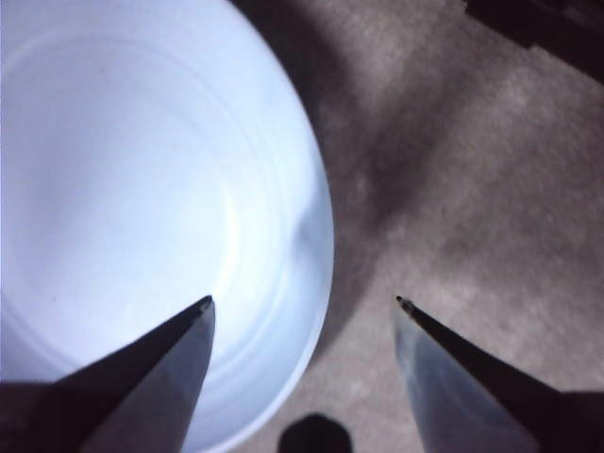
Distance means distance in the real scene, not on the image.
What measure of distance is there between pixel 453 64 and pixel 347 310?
3.82 inches

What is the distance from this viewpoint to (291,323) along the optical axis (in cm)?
16.0

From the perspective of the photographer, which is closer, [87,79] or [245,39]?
[245,39]

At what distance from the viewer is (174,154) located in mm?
169

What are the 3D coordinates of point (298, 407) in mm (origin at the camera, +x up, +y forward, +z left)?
(-79, 184, 5)

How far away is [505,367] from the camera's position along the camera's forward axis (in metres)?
0.09

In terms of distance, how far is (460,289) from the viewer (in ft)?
0.51

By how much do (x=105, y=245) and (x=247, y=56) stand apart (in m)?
0.10

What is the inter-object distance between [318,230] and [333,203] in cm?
2.0

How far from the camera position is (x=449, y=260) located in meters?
0.15

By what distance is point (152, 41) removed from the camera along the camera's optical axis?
159mm

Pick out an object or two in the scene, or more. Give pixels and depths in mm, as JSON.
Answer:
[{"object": "blue plate", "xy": [122, 188], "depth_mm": 178}]

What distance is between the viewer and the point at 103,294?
19.1cm

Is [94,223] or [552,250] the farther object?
[94,223]

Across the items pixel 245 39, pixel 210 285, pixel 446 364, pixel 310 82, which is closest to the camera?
pixel 446 364

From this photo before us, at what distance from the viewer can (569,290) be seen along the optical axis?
14.8 centimetres

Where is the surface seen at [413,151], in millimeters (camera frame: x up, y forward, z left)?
(26, 150, -37)

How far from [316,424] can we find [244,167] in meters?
0.11
